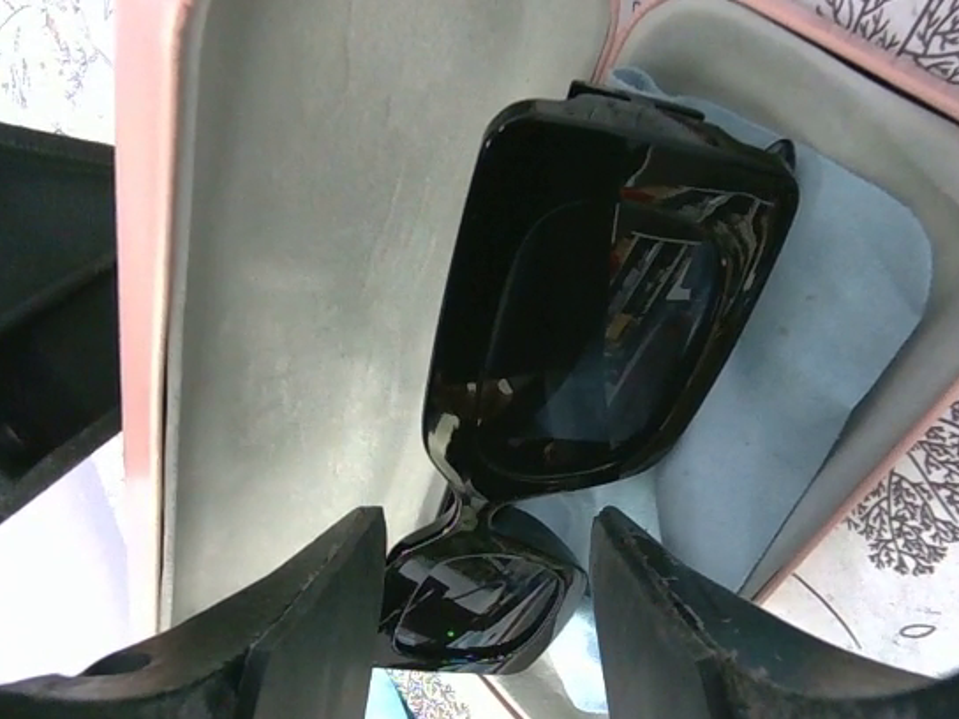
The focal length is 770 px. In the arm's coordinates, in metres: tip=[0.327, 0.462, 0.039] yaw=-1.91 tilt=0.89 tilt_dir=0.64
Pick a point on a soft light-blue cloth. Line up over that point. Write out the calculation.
Soft light-blue cloth: at (714, 501)
Going straight down, the gripper lands at: (486, 525)
Gap right in the picture ≈ 0.030 m
Gap up in the picture ≈ 0.004 m
Picture right, in the arm's axes = (cos(yaw), sin(yaw)) = (cos(-1.91), sin(-1.91)) = (-0.333, -0.943)
Picture up, in the arm's axes = (-sin(yaw), cos(yaw)) = (0.943, -0.333)
Move = gap right × picture right + gap up × picture up = 0.030 × (-0.333, -0.943) + 0.004 × (0.943, -0.333) = (-0.006, -0.030) m
Target = tip + move = (0.327, 0.462) + (-0.006, -0.030) = (0.321, 0.432) m
Length of the move = √((-0.006)² + (-0.030)²) = 0.031 m
Lined up before moving (within 0.02 m)? 0.031 ≥ 0.02, so no
